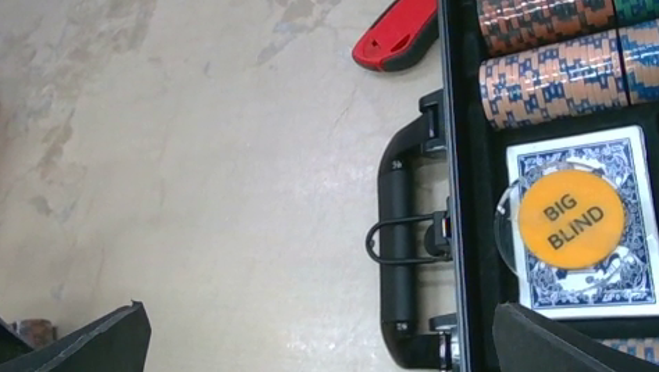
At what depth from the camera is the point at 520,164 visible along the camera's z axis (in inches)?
12.41

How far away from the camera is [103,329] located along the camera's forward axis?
116mm

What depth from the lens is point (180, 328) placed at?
443 millimetres

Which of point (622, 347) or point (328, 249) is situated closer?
point (622, 347)

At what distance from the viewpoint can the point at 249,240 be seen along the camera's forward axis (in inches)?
16.98

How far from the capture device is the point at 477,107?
0.32 metres

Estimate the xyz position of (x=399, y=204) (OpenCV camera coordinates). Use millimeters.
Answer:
(41, 11, 353)

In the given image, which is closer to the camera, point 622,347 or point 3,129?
point 622,347

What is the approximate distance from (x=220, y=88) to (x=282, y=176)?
108 millimetres

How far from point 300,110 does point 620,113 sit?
0.714 ft

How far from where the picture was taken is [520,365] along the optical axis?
127 millimetres

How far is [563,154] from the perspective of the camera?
30.5 centimetres

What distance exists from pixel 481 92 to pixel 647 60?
0.266 ft

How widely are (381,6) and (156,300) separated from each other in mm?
276

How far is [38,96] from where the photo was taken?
62.6 centimetres

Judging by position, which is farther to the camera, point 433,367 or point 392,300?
point 392,300

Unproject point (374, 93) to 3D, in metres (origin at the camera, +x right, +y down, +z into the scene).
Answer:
(0.031, -0.063, 0.408)

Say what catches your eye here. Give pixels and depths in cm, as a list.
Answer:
- case [466,171]: 31.0 cm
